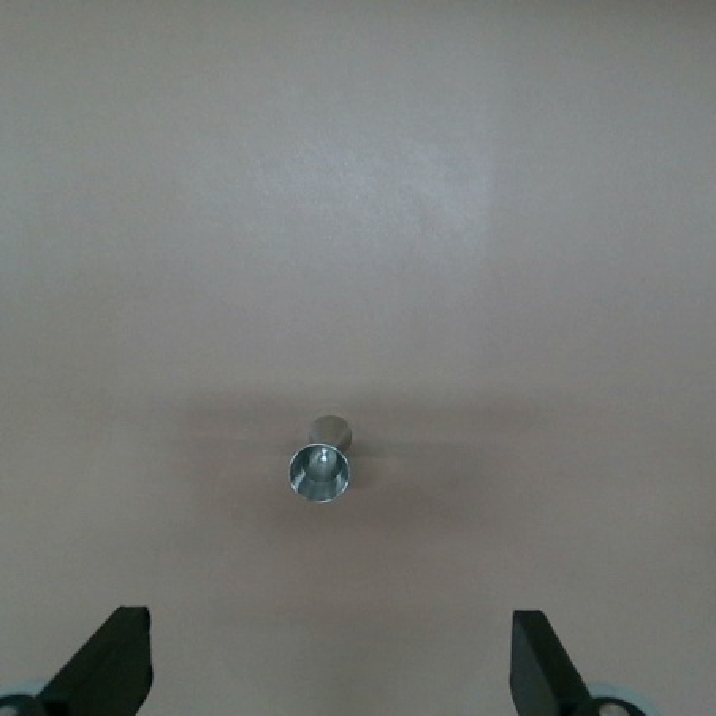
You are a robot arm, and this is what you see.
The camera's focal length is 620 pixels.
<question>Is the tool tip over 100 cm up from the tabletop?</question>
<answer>no</answer>
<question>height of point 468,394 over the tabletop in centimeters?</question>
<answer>Relative to the tabletop, the height of point 468,394 is 0.0 cm.</answer>
